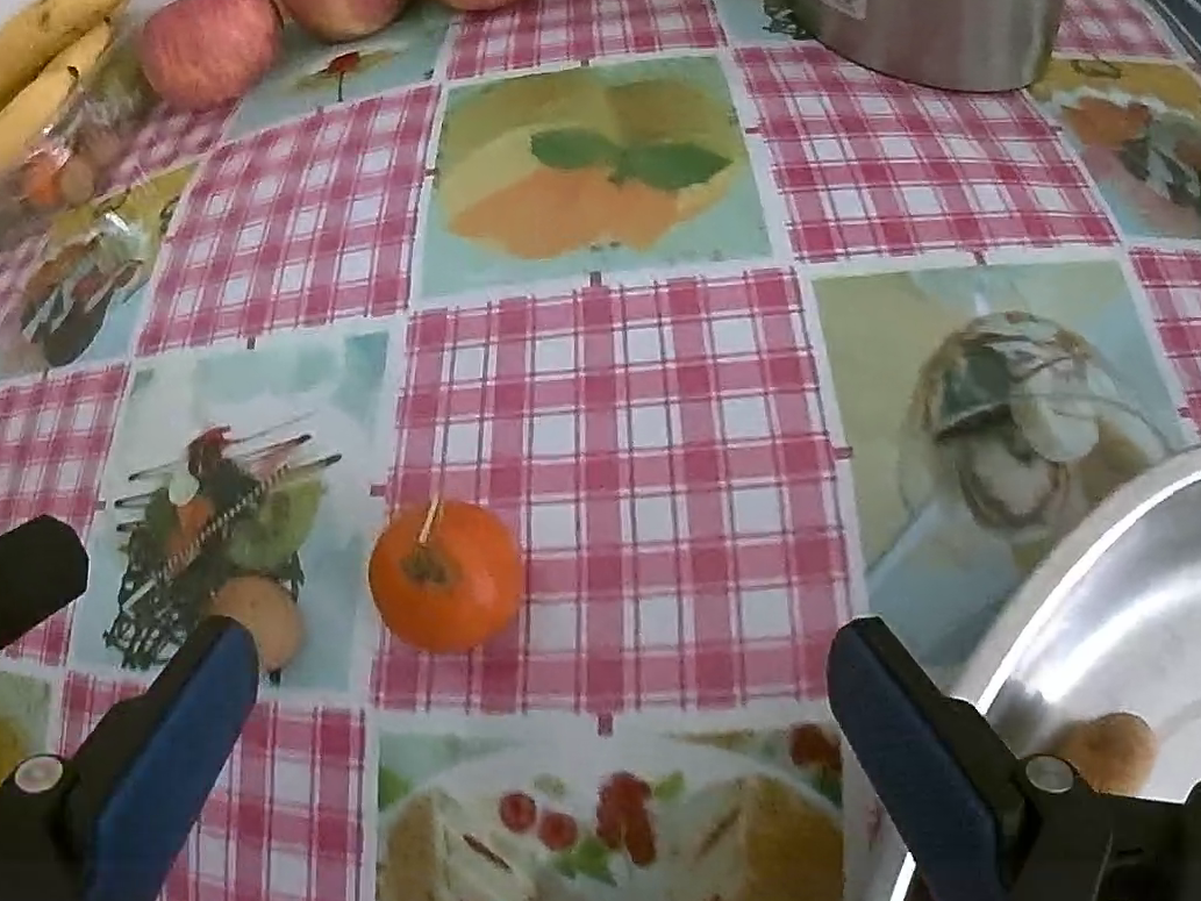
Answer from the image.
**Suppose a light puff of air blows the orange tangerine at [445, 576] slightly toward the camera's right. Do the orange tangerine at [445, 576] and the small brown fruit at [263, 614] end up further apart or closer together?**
further apart

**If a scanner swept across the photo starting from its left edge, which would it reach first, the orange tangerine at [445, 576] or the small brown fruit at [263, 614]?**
the small brown fruit

